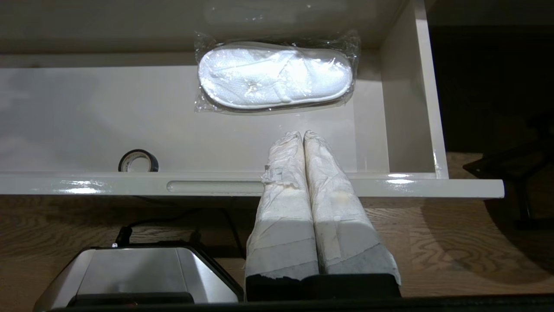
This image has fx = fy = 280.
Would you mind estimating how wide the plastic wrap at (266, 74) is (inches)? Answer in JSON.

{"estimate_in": 5.2}

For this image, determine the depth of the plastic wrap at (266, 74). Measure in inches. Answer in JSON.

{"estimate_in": 19.6}

